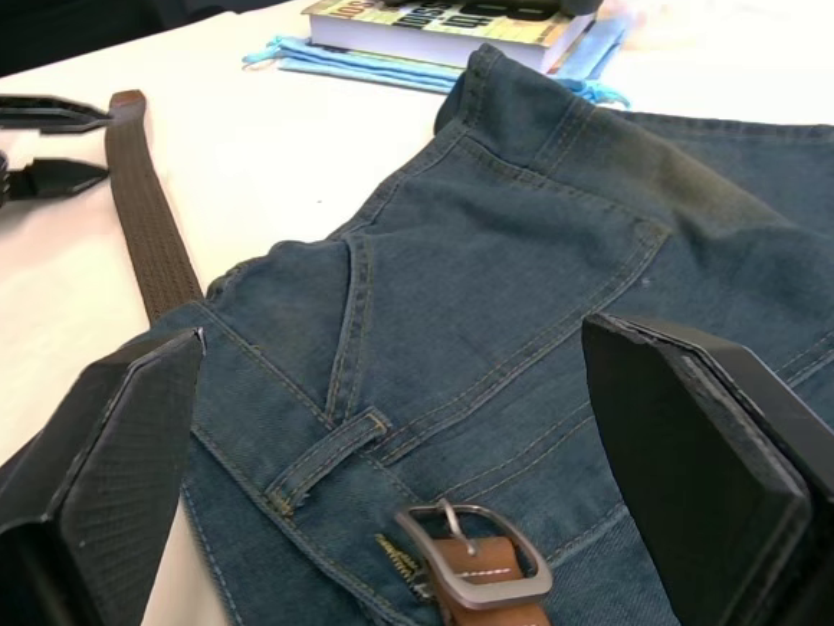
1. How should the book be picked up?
Grip it firmly by its closed sides.
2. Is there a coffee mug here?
No, there isn't one.
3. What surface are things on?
They are on a plain white tabletop.
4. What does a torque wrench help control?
How tightly a bolt is fastened.
